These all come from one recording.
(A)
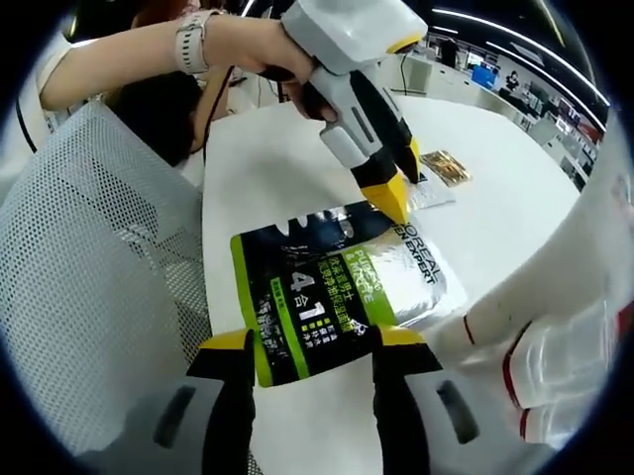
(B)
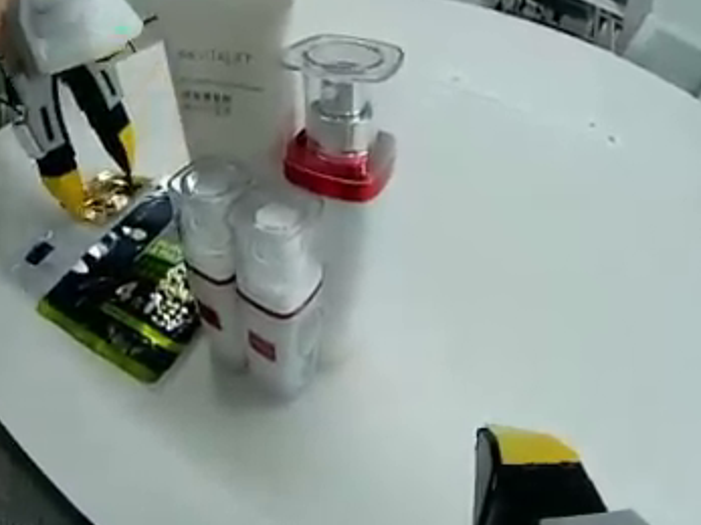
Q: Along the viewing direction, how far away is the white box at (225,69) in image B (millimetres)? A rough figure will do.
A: 141 mm
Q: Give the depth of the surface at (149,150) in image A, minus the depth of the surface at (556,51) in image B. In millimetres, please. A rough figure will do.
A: -580 mm
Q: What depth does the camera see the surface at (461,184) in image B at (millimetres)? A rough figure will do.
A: 367 mm
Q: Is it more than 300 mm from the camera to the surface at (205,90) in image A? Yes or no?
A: yes
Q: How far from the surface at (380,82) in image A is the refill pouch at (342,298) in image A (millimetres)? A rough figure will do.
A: 177 mm
